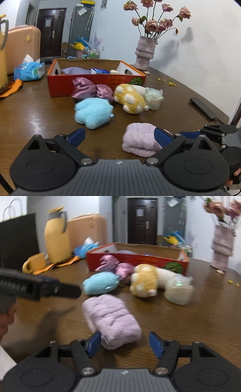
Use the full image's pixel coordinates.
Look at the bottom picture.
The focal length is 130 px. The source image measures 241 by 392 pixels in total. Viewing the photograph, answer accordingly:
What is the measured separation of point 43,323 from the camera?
21.1cm

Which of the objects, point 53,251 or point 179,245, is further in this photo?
point 179,245

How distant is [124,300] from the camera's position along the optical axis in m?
0.27

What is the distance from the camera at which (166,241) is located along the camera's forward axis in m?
2.73

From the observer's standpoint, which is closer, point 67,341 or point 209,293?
point 67,341

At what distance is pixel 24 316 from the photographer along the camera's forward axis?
0.748 feet

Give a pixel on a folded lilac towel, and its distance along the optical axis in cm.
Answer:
[111, 319], 14.9 cm

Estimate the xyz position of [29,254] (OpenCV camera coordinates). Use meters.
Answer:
(-0.481, -0.221, 0.513)

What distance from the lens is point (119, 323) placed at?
14.6 centimetres

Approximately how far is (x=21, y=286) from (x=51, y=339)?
11.1 cm

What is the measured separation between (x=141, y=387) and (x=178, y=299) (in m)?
0.23

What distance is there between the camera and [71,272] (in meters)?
0.44

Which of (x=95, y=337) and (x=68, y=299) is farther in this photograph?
(x=68, y=299)

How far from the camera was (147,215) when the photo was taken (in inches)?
154.02

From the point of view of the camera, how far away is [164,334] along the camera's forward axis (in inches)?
7.25

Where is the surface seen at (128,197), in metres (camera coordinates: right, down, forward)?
(0.261, -3.661, 3.685)

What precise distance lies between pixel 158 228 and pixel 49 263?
4.47 meters

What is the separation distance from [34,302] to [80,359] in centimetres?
29.9
